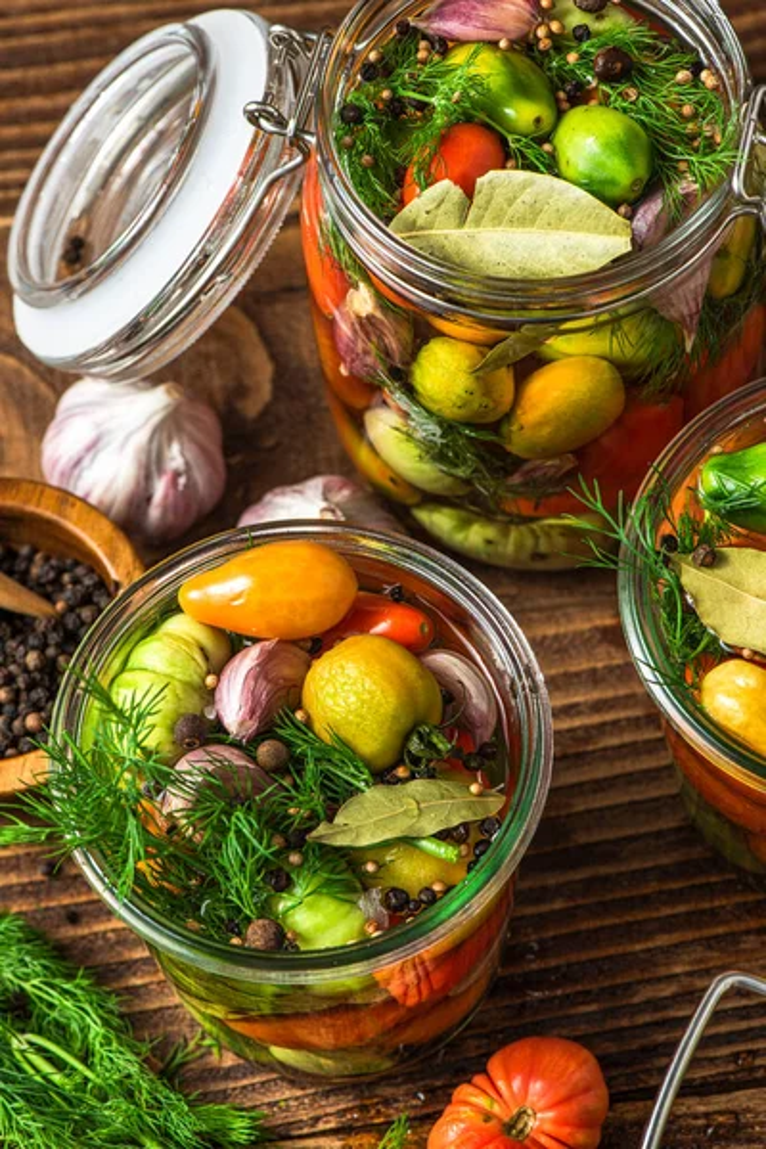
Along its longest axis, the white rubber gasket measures 9.5 centimeters.
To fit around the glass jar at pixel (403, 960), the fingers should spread 9.9 centimeters.
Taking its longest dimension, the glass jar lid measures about 10.0 centimeters.
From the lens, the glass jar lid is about 61.8 centimeters away.
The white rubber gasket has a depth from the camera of 61.6 centimeters.
